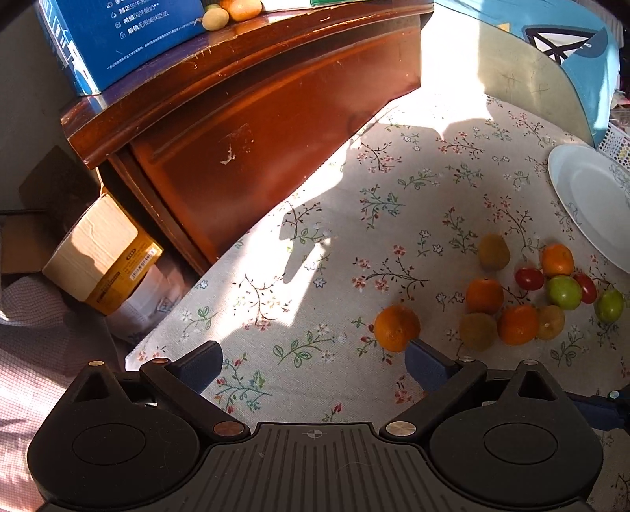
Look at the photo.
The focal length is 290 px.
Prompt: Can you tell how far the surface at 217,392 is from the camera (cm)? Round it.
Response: About 20 cm

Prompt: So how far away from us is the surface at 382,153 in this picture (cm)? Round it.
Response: About 31 cm

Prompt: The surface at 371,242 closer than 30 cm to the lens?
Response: Yep

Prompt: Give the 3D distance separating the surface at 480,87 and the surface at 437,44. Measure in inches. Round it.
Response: About 4 in

